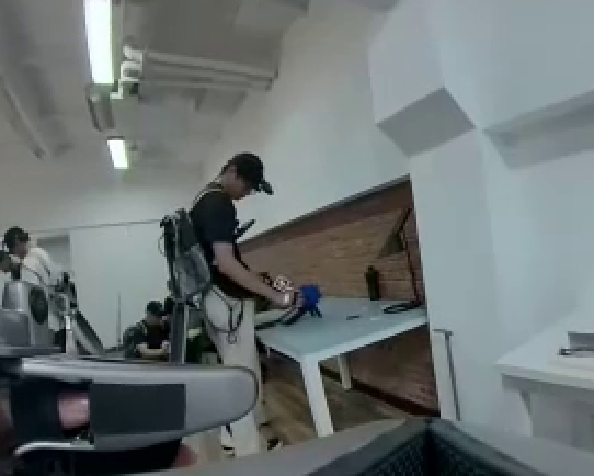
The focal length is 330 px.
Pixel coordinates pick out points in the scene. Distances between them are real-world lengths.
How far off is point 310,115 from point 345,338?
1.70 m

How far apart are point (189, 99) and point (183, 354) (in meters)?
3.32

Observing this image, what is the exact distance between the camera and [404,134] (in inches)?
52.09

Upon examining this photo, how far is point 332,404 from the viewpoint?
7.358ft

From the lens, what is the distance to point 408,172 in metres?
1.51

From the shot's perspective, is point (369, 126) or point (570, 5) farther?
point (369, 126)

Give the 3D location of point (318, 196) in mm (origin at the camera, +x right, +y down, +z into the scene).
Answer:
(144, -288, 2348)

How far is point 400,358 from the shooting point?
1876 mm

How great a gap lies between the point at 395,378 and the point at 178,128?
4.27m

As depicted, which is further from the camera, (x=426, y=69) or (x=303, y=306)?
(x=303, y=306)

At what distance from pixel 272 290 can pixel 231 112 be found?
340.6 centimetres

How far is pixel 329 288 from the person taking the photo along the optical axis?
2583mm

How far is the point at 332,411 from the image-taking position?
84.23 inches

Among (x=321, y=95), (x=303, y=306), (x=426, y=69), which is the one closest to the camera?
(x=426, y=69)

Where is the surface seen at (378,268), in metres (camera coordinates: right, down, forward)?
(0.484, 0.189, 2.000)

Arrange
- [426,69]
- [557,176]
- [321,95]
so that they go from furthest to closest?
[321,95] > [426,69] > [557,176]

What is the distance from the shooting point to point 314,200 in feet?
7.90

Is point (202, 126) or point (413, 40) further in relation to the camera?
point (202, 126)

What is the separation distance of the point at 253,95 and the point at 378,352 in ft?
9.49

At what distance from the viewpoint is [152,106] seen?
13.208ft

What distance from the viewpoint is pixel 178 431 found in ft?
0.42

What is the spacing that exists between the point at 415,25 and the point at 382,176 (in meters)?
0.77

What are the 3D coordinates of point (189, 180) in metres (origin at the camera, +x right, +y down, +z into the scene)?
(-1.853, -0.958, 6.008)
